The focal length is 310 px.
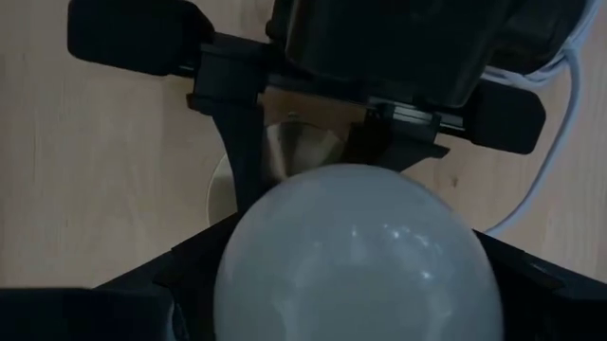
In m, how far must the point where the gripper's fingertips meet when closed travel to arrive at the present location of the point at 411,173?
0.113

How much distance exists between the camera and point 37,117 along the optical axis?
0.583 feet

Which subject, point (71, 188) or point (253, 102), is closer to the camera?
point (253, 102)

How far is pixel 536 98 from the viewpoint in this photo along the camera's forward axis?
13.0cm

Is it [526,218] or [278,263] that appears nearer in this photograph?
[278,263]

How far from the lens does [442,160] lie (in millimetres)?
206

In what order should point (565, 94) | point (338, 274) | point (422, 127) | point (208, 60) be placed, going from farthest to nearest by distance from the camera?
point (565, 94), point (422, 127), point (208, 60), point (338, 274)

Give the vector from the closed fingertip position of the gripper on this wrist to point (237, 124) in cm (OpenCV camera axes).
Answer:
(-3.7, -3.7, 1.1)

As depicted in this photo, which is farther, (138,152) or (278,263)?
(138,152)

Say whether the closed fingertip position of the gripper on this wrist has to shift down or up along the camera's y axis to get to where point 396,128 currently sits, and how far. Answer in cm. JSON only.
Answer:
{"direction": "up", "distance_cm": 3.8}

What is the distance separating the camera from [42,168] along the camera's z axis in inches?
7.08

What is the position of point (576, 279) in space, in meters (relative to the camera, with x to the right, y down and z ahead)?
(0.053, 0.021, 0.060)

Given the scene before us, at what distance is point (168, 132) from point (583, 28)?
27.5 centimetres

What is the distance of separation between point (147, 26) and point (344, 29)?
72 mm

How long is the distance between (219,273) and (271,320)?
2.0cm

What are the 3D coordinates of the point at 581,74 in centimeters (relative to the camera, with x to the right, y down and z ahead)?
(18.9, -6.7, 20.9)

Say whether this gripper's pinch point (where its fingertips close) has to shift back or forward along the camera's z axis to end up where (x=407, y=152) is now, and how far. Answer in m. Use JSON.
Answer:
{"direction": "forward", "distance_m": 0.027}

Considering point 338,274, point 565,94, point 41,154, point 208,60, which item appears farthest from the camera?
point 565,94

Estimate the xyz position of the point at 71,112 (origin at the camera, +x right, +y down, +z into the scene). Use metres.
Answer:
(-0.138, -0.035, 0.180)

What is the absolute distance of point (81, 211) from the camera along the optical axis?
18.4 cm

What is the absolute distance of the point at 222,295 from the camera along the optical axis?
2.66 inches

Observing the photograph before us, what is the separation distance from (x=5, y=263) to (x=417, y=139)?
0.791ft

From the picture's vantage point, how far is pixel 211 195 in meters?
0.192

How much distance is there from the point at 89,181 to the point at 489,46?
8.23 inches

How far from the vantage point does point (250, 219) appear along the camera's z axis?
7.0 centimetres

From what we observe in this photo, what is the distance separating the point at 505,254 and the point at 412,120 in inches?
3.05

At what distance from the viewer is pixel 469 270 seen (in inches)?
2.44
